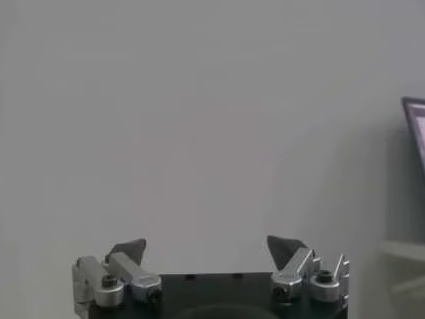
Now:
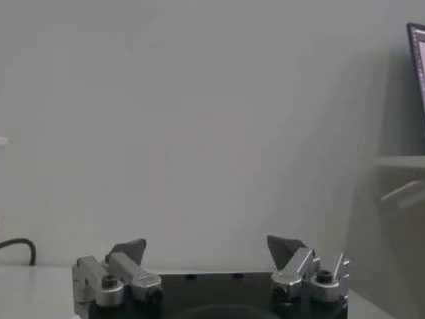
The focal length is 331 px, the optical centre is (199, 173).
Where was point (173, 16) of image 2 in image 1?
[158, 102]
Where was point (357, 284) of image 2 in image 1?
out of view
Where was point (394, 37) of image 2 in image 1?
[390, 111]
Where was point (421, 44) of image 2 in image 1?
[420, 120]
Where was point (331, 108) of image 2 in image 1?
[329, 188]
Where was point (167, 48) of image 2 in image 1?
[152, 135]
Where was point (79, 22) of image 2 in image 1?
[60, 113]
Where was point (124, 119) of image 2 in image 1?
[106, 210]
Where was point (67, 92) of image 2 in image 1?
[46, 185]
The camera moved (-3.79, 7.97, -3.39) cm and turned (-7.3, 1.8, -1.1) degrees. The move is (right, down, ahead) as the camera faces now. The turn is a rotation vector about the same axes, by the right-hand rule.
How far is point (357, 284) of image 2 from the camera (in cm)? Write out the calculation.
Same point in image 1: out of view, so can't triangulate
Depth ~ 64.4 cm
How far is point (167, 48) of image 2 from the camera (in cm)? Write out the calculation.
Same point in image 1: (152, 135)
Lens distortion: small
Corrected for the turn = (152, 135) rotated by (7.3, -1.8, 1.1) degrees = (141, 90)
Shift in y = 90 - 48 = 42 px
Pixels from centre = 90 - 173 = -83 px
Depth = (focal length * move down - pixels from centre * move ahead) / shift = (331 * 7.97 - (-83) * (-3.39)) / 42 = (2638.07 - 281.37) / 42 = 2356.7 / 42 = 56.1 cm
